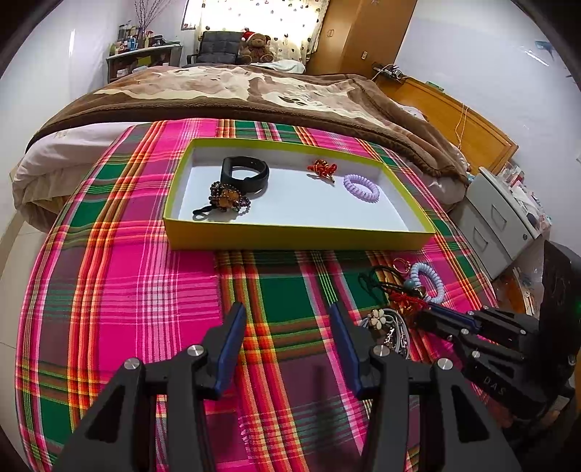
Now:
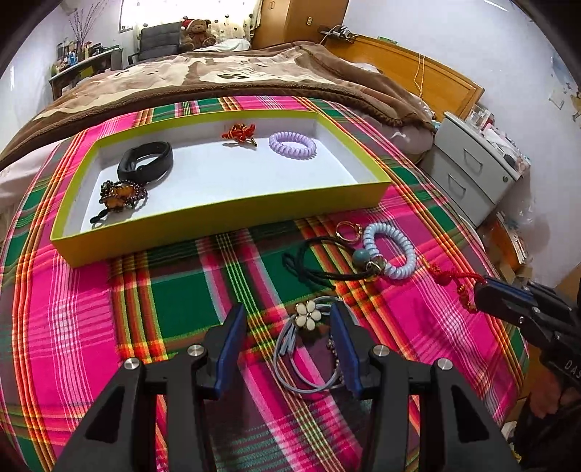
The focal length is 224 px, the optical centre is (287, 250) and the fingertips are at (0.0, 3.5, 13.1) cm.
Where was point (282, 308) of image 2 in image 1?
[357, 312]
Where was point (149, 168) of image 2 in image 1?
[253, 181]
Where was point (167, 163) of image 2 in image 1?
[266, 180]
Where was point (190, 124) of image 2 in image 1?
[279, 149]
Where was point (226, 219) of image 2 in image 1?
[317, 240]
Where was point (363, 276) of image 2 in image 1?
[409, 299]
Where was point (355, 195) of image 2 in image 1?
[407, 239]
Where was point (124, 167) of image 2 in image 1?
[228, 172]
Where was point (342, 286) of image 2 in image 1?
[395, 304]
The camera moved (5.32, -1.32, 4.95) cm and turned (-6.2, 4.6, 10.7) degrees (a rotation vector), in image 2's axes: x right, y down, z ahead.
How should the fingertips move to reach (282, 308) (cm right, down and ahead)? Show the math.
Match in image 1: (357, 312)
Lens distortion: too large to triangulate
Estimated depth ~ 13.2 cm
Right of the camera = (x - centre x) * depth / focal length = (282 - 287) * 13.2 / 224 = -0.3 cm
Down from the camera = (y - centre y) * depth / focal length = (308 - 250) * 13.2 / 224 = 3.4 cm
Offset = (right, down, depth) - fingertips = (-0.3, 3.4, 13.2) - (0.0, 3.5, 13.1) = (-0.3, -0.1, 0.1) cm
If I closed now, would that point be between the fingertips? yes
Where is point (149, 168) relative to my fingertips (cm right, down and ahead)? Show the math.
Match in image 1: (253, 181)
Lens distortion: too large to triangulate
Estimated depth ~ 15.8 cm
Right of the camera ~ -11.9 cm
Down from the camera ~ -7.1 cm
Offset = (right, down, depth) - fingertips = (-11.9, -7.1, 15.8) - (0.0, 3.5, 13.1) = (-11.9, -10.6, 2.7) cm
If I closed now, would that point be between the fingertips? no
